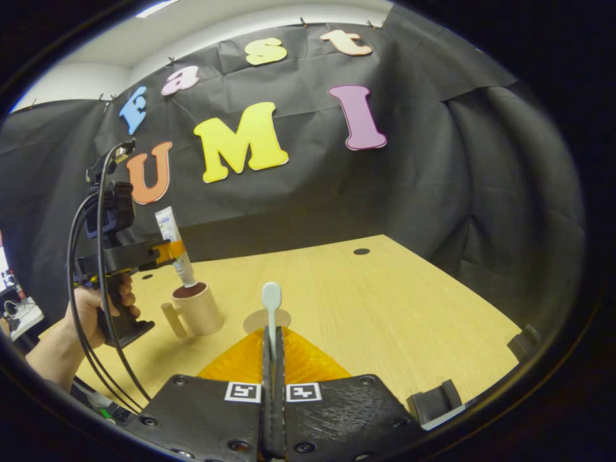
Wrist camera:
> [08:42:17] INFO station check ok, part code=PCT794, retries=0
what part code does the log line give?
PCT794
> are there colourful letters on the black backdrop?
yes, there are colourful letters stuck on it.
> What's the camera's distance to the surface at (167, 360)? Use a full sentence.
By my estimate, the surface at (167, 360) is 0.213 meters from the camera.
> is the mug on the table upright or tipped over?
upright
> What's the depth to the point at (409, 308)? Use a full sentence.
Relative to the camera, the point at (409, 308) sits at a depth of 0.309 meters.
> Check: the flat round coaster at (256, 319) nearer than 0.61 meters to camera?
yes
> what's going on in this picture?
a gripper holds a pale, long-handled item over a light wooden table while a hand works another gripper holding a tube by a mug, with colourful letters on a black backdrop behind.
